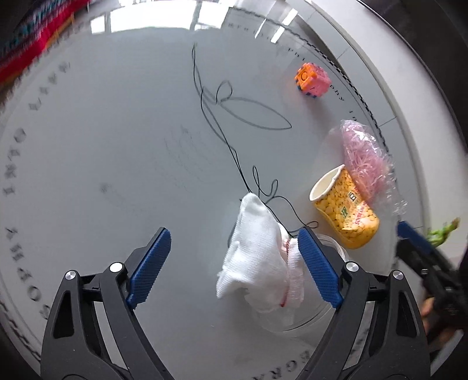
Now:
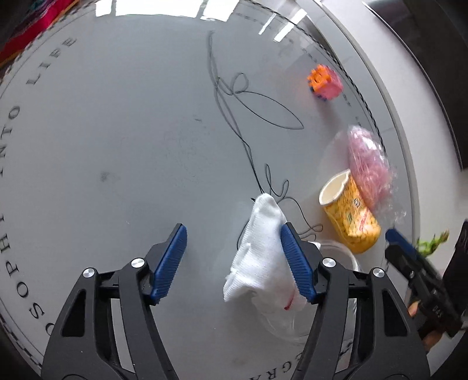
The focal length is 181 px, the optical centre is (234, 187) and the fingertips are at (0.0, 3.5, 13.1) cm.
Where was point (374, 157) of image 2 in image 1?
[367, 148]
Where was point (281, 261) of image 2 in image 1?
[270, 257]
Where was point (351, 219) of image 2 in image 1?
[345, 214]
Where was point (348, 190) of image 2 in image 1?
[341, 185]
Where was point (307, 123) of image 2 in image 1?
[296, 122]
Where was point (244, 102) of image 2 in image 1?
[230, 109]
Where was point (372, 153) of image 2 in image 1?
[364, 145]
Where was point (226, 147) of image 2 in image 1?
[213, 153]
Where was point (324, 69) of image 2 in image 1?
[309, 66]
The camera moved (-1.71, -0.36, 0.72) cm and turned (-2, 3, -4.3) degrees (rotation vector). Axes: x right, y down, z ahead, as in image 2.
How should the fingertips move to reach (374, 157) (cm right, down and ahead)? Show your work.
Same point in image 1: (367, 148)
Lens distortion: too large to triangulate
Estimated depth ≈ 17.1 cm
Right of the camera ≈ 17.1 cm
Down from the camera ≈ -3.7 cm
Offset = (right, down, depth) - fingertips = (17.1, -3.7, 17.1) - (0.0, 3.5, 13.1) = (17.1, -7.2, 4.0) cm
Between the fingers? no
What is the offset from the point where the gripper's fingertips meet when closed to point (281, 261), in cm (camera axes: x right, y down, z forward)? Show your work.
Same point in image 1: (270, 257)
Lens distortion: too large to triangulate
Estimated depth ≈ 11.3 cm
Right of the camera ≈ 3.2 cm
Down from the camera ≈ 5.1 cm
Offset = (right, down, depth) - fingertips = (3.2, 5.1, 11.3) - (0.0, 3.5, 13.1) = (3.2, 1.6, -1.8) cm
Between the fingers? maybe
